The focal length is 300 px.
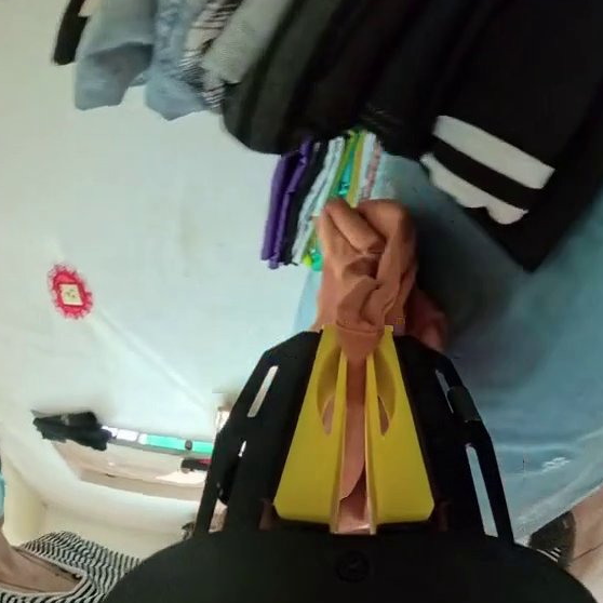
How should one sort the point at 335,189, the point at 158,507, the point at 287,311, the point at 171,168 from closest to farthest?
the point at 335,189 < the point at 171,168 < the point at 287,311 < the point at 158,507

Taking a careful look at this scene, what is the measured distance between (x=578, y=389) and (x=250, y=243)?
111.6cm

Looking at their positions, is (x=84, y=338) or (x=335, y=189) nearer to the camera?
(x=335, y=189)

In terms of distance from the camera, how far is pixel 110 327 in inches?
50.84

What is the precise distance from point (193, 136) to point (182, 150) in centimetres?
6.3

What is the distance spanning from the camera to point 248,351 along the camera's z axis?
1.416 m

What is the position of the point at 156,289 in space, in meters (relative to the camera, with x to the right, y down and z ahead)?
(-0.612, -0.060, 1.212)

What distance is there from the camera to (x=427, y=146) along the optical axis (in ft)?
0.500

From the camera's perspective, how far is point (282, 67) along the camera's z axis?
0.450ft

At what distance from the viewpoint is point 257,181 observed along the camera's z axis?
102.8 centimetres

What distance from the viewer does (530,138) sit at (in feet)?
0.327

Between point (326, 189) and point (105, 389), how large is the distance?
1667 mm

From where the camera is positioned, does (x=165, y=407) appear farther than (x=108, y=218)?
Yes

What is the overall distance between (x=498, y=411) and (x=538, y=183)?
0.158 meters

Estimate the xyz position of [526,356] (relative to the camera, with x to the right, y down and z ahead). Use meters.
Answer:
(0.146, 0.033, 0.158)

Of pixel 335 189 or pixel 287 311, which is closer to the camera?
pixel 335 189

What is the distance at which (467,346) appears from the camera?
215 millimetres

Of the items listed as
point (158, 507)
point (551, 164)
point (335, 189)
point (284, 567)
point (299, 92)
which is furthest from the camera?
point (158, 507)

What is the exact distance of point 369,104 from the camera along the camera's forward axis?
142 mm

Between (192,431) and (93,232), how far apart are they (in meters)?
1.286

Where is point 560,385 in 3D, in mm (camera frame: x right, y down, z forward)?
(161, 50, 138)

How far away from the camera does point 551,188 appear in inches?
4.35

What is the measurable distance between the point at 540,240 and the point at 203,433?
6.568ft
